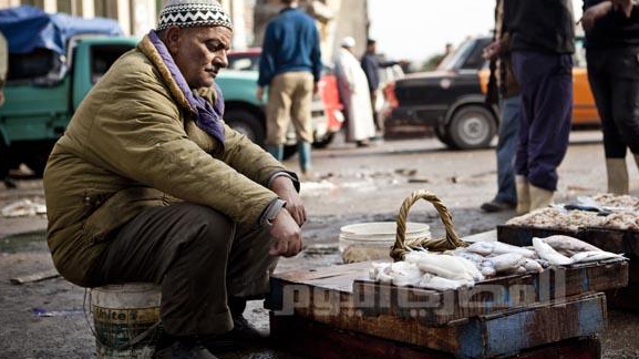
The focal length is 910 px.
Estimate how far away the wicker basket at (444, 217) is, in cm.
359.2
